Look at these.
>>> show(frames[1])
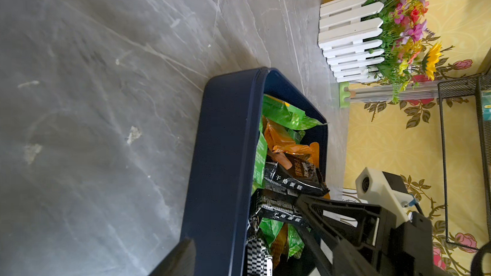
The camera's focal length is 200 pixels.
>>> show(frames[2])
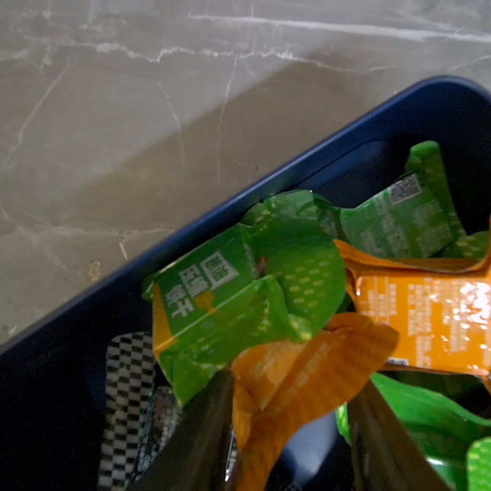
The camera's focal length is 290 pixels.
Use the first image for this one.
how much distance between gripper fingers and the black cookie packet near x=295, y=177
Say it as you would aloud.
eleven centimetres
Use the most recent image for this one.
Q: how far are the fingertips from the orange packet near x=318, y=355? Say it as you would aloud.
two centimetres
